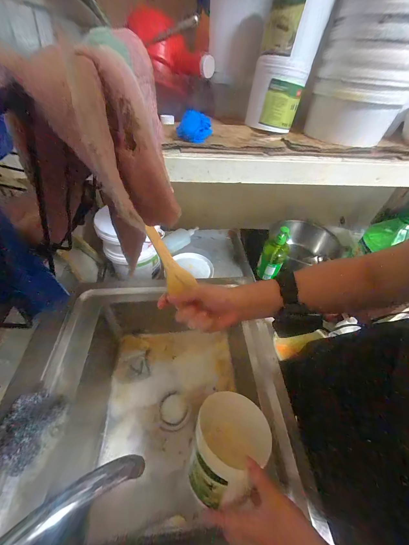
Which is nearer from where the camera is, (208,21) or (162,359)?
(208,21)

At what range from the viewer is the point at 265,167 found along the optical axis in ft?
1.44

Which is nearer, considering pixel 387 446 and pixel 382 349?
pixel 387 446

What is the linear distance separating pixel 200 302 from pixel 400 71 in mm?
566

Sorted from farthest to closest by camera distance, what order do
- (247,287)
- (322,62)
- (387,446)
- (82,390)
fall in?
(82,390) → (322,62) → (387,446) → (247,287)

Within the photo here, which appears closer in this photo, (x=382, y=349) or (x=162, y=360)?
(x=382, y=349)

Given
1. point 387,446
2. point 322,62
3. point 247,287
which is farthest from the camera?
point 322,62

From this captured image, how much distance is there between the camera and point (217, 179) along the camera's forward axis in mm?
452

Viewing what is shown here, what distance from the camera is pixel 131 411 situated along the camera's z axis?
0.60 m

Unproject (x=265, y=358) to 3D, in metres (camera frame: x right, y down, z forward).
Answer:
(0.158, 0.225, 0.538)

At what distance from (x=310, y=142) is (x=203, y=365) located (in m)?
0.71

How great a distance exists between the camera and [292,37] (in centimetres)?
39.7

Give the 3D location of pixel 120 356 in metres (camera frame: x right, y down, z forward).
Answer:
(-0.284, 0.286, 0.701)

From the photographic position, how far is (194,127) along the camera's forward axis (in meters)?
0.43

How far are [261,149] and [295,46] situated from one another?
0.18 m

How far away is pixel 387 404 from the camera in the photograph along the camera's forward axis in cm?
42.7

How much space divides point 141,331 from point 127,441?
12.31 inches

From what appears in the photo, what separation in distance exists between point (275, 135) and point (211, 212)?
62.9cm

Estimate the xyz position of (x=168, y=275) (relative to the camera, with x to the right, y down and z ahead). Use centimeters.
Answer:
(-5.9, 0.6, 33.8)

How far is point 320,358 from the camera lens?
1.671 ft

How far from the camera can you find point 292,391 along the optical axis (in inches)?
19.25

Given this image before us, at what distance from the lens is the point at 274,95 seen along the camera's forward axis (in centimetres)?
45.5

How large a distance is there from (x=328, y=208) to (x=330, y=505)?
3.728ft
